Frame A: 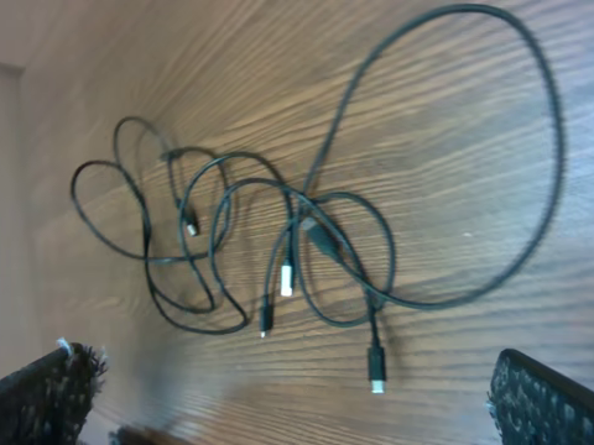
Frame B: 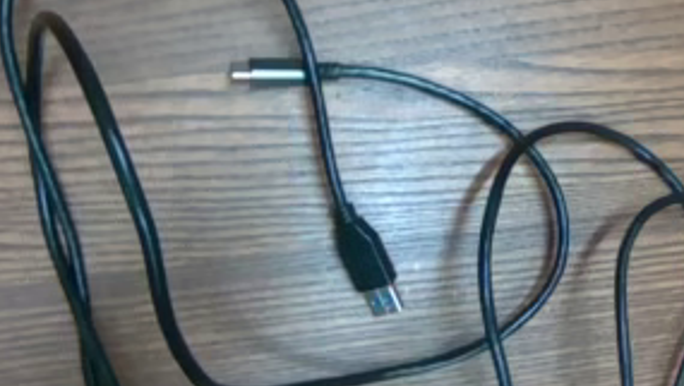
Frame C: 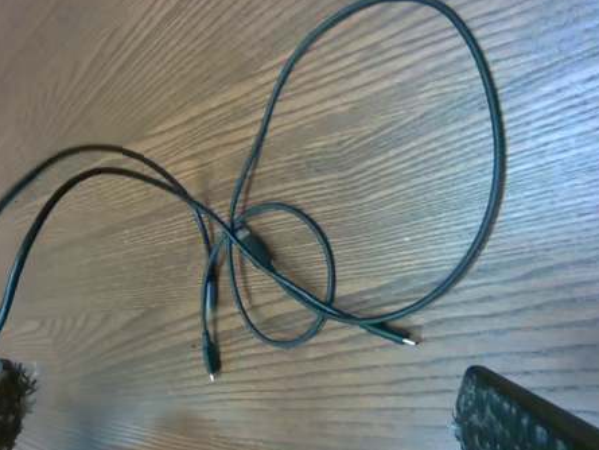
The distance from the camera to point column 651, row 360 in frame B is 327 mm.
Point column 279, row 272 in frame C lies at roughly 318 mm from the camera.
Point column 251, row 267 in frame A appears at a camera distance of 394 mm.
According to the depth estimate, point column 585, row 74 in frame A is 205 mm from the camera.
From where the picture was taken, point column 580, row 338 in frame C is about 219 mm away.
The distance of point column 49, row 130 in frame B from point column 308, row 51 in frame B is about 101 mm.
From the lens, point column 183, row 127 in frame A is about 467 mm away.
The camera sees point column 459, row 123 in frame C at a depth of 244 mm.
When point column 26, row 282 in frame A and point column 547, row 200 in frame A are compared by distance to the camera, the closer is point column 547, row 200 in frame A.
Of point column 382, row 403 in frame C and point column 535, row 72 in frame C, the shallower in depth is point column 535, row 72 in frame C.
